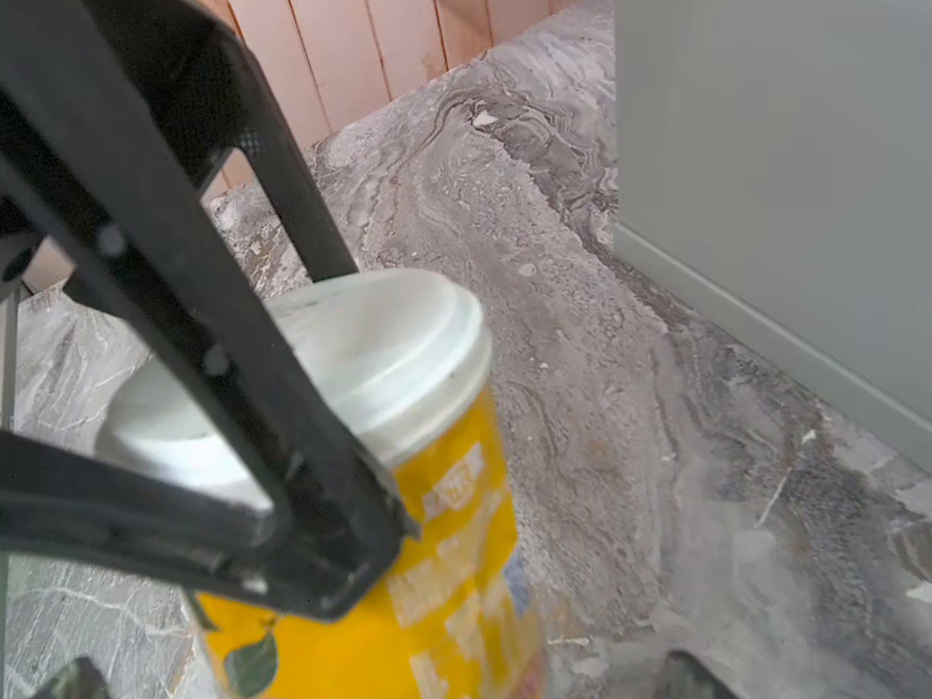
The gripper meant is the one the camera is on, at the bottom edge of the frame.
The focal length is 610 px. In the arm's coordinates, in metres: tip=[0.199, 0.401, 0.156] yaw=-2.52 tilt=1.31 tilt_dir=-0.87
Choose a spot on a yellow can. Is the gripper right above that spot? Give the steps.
Yellow can: at (394, 636)
Where the gripper would land: (366, 687)
Offset right in the picture ≈ 0.008 m
Offset up in the picture ≈ 0.001 m
Picture right, in the arm's axes = (cos(yaw), sin(yaw)) = (cos(-2.52), sin(-2.52)) = (-0.813, -0.582)
Picture up, in the arm's axes = (-sin(yaw), cos(yaw)) = (0.582, -0.813)
Move = offset right × picture right + offset up × picture up = 0.008 × (-0.813, -0.582) + 0.001 × (0.582, -0.813) = (-0.006, -0.005) m
New position = tip + move = (0.199, 0.401) + (-0.006, -0.005) = (0.193, 0.396) m
Distance to move = √((-0.006)² + (-0.005)²) = 0.008 m
Lined up (within 0.02 m)? 0.008 < 0.02, so yes
